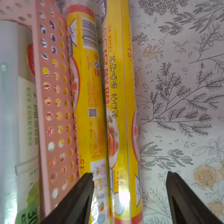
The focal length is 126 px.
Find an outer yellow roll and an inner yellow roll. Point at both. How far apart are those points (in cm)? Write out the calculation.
Outer yellow roll: at (120, 97), depth ≈ 15.1 cm
Inner yellow roll: at (85, 87), depth ≈ 16.1 cm
Gap across the image ≈ 4.7 cm
Depth gap = 16.1 − 15.1 = 1.0 cm
Distance = √(gap across the image² + depth gap²) = √(4.7² + 1.0²) = 4.8 cm
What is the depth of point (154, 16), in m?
0.18
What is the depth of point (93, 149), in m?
0.16
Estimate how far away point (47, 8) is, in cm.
14.5
